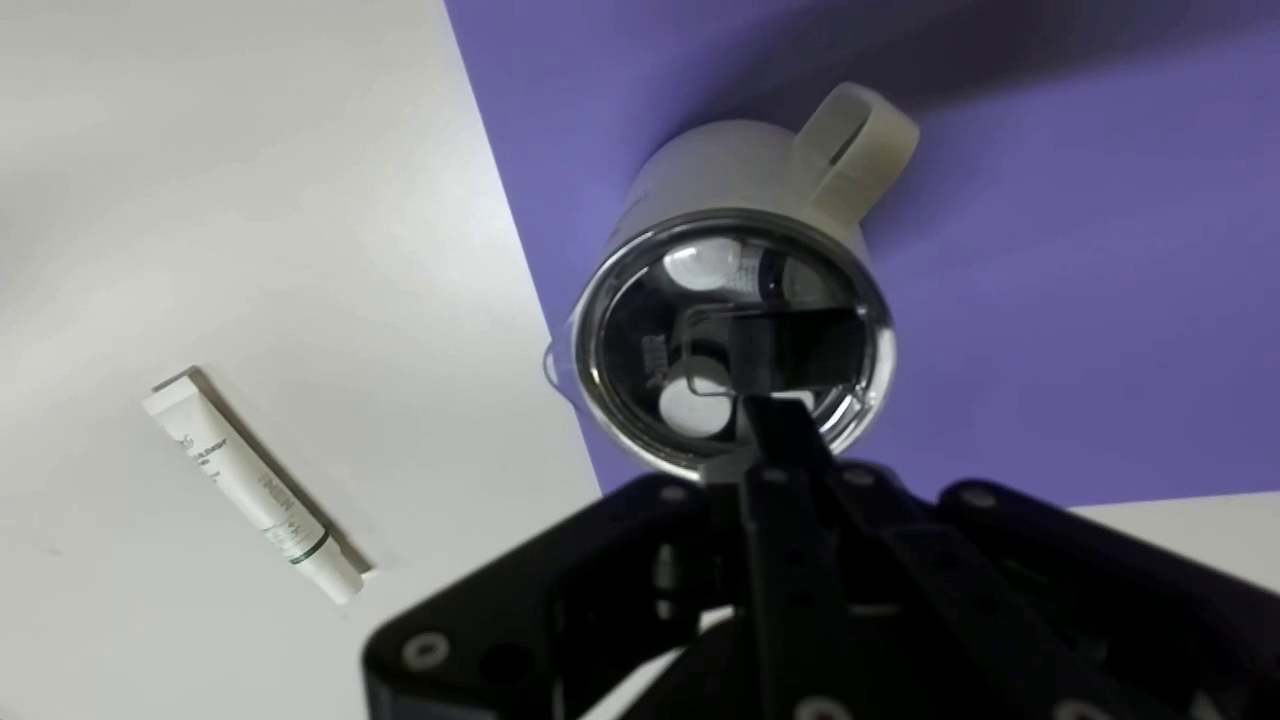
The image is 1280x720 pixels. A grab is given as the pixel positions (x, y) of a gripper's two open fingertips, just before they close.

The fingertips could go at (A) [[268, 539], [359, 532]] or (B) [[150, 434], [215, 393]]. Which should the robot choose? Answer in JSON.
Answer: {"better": "A", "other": "off_balance"}

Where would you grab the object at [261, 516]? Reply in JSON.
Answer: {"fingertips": [[225, 502], [329, 486]]}

